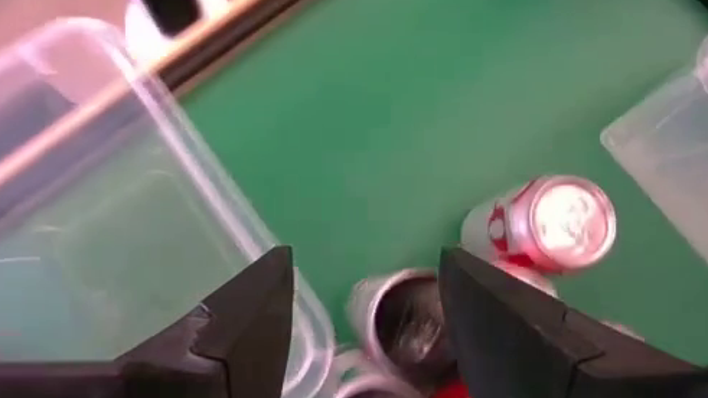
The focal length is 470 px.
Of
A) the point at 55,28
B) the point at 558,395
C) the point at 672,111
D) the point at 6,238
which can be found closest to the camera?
the point at 558,395

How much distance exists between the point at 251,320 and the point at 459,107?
0.389 m

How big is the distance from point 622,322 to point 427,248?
0.175m

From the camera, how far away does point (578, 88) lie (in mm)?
442

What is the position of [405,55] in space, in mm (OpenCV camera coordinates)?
(47, -133, 431)

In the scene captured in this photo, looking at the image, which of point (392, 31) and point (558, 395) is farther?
point (392, 31)

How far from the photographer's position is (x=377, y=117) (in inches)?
16.48

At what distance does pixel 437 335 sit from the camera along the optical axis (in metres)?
0.236

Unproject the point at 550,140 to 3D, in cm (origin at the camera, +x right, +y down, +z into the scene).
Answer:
(17.6, -5.3, 43.1)

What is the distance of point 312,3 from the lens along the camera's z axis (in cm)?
43.2

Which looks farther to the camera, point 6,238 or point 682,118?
point 682,118

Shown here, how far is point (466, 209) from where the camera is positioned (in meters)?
0.412

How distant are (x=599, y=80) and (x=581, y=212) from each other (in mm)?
216

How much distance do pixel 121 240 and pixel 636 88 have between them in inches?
19.03

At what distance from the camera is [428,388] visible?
233 mm

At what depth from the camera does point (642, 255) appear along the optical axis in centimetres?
42.0

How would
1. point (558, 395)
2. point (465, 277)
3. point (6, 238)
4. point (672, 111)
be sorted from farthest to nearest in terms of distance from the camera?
point (672, 111), point (6, 238), point (465, 277), point (558, 395)

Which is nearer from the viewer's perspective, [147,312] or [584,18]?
[147,312]

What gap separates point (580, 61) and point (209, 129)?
1.145ft

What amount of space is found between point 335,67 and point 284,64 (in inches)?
1.81

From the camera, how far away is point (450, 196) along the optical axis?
412 millimetres

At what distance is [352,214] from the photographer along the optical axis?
1.317 ft

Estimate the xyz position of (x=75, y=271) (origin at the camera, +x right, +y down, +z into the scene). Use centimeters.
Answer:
(-23.0, 6.0, 37.1)
